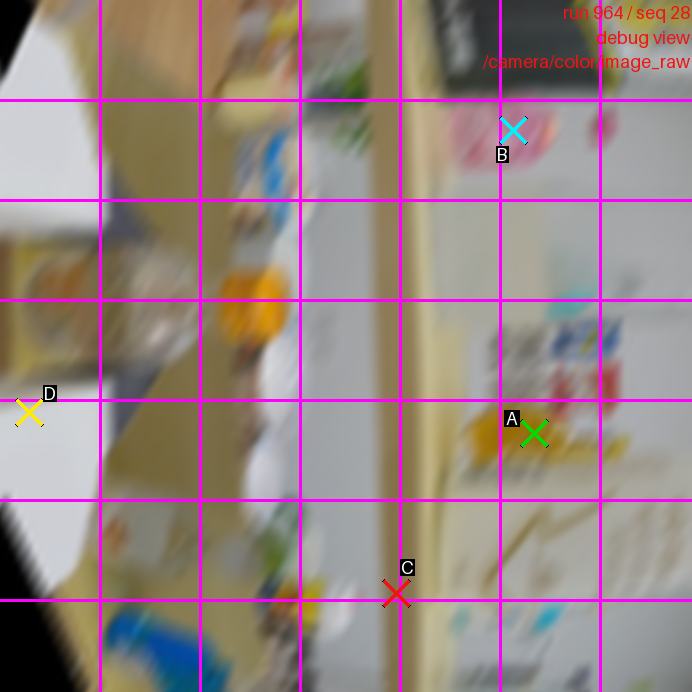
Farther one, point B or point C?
point B

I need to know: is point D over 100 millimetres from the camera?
no

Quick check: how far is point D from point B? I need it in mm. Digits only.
243

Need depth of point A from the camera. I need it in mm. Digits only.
226

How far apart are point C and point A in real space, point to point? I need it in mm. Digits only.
141

